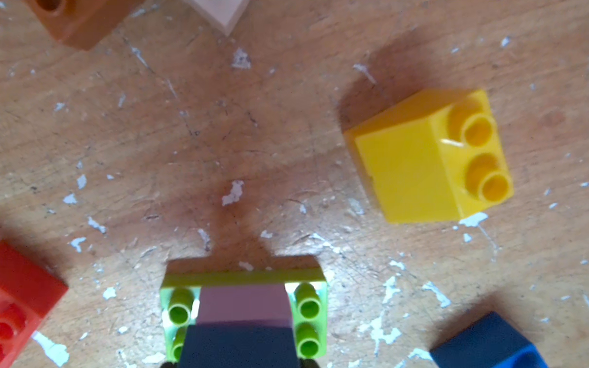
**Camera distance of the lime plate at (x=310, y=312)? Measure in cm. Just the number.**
12.3

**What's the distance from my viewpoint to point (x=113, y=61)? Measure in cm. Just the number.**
10.4

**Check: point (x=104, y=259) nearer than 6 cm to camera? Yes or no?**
No.

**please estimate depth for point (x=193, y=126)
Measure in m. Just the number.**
0.114

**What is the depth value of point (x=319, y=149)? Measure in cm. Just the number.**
12.4

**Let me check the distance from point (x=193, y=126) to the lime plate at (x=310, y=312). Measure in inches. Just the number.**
3.0

